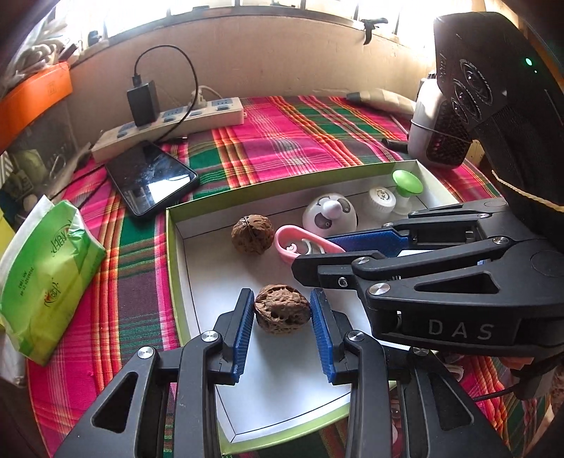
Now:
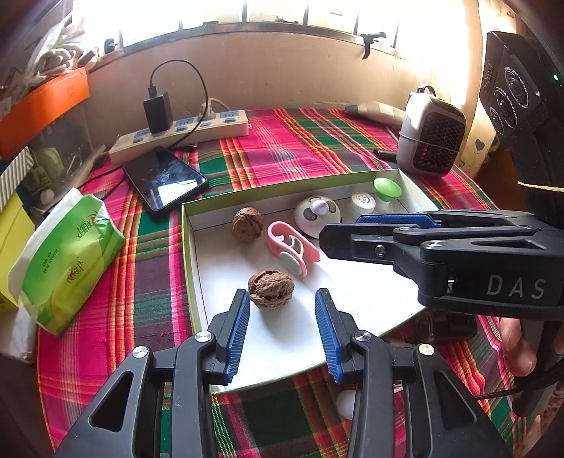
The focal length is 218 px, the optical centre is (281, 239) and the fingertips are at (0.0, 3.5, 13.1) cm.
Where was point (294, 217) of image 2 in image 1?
[303, 221]
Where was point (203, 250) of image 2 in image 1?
[196, 263]
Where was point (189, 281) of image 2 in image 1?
[177, 304]
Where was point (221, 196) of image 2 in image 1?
[214, 196]
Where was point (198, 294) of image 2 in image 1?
[191, 318]
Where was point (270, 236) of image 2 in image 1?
[278, 244]
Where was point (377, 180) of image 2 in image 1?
[395, 172]
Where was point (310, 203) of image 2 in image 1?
[319, 206]
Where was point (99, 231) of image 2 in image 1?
[74, 245]
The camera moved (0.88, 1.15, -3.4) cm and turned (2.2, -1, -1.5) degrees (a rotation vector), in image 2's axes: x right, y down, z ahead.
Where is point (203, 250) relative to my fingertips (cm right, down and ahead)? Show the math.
In image 1: (196, 263)
Lens distortion: small
Corrected for the turn = (196, 263) rotated by (-2.2, 1, 1.5) degrees = (199, 269)
Disparity in y = 269 - 250 = 19 px
Pixels from centre = 269 - 239 = 30 px
Depth = (focal length × move down - pixels from centre × move ahead) / disparity = (218 × 1.15 - 30 × (-3.4)) / 19 = (250.7 - (-102)) / 19 = 352.7 / 19 = 18.6 cm
Right of the camera ≈ -7.0 cm
Down from the camera ≈ 0.9 cm
Offset = (right, down, depth) - fingertips = (-7.0, 0.9, 18.6) - (0.0, 3.5, 13.1) = (-7.0, -2.6, 5.5) cm
If I closed now, would that point be between the fingertips? no
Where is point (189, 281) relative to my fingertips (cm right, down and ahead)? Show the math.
In image 1: (177, 304)
Lens distortion: too large to triangulate
Depth ≈ 12.6 cm
Right of the camera ≈ -5.8 cm
Down from the camera ≈ 2.6 cm
Offset = (right, down, depth) - fingertips = (-5.8, 2.6, 12.6) - (0.0, 3.5, 13.1) = (-5.8, -0.9, -0.5) cm
If I closed now, would that point be between the fingertips? no
